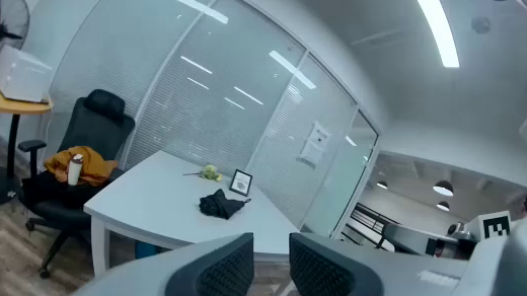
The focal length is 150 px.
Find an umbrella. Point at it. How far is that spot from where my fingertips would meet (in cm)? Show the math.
Where the fingertips would meet: at (281, 231), depth ≈ 11.0 cm
Umbrella: at (222, 204), depth ≈ 67.0 cm
Forward = object depth - fingertip depth = 67.0 - 11.0 = 56.0 cm
Right of the fingertips ≈ -22.9 cm
Down from the fingertips ≈ 14.7 cm
Total distance = √(forward² + right² + down²) = √(56.0² + (-22.9)² + 14.7²) = 62.3 cm
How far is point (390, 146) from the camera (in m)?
2.48
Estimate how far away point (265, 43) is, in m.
1.33
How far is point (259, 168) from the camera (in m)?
1.63
